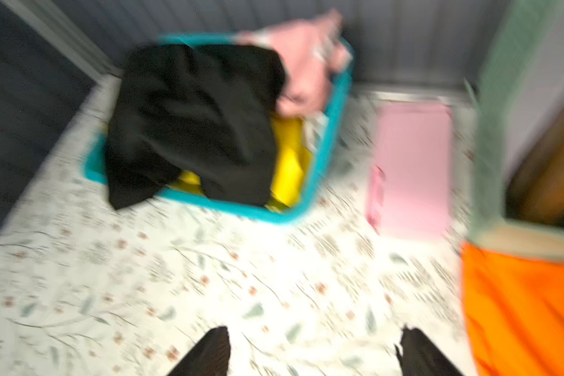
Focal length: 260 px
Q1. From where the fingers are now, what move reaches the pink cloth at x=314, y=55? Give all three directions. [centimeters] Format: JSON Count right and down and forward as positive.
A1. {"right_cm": -0.7, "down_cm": -8.9, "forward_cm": 25.9}

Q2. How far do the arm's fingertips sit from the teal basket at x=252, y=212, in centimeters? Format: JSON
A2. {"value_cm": 20.7}

